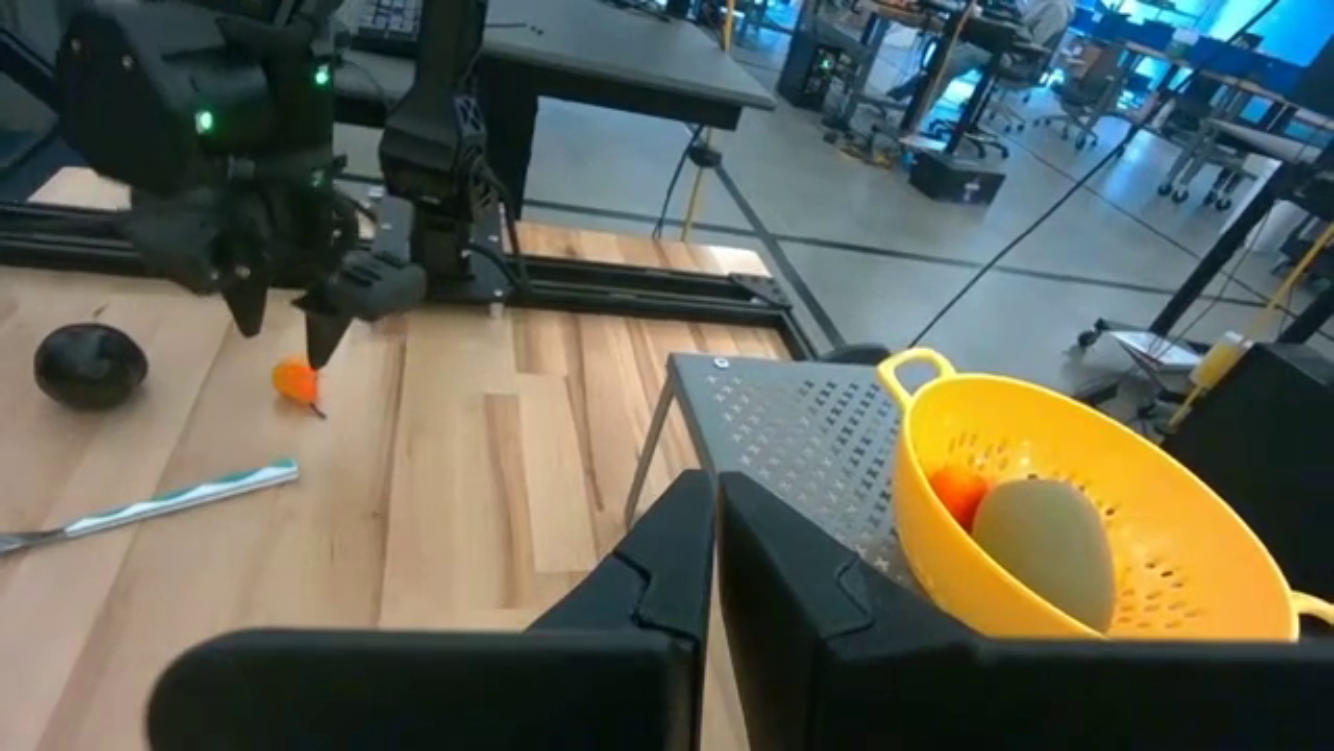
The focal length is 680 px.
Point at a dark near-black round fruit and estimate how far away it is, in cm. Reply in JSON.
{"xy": [90, 364], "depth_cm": 43.5}
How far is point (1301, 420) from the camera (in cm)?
182.6
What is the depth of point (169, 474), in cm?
43.1
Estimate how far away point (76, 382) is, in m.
0.432
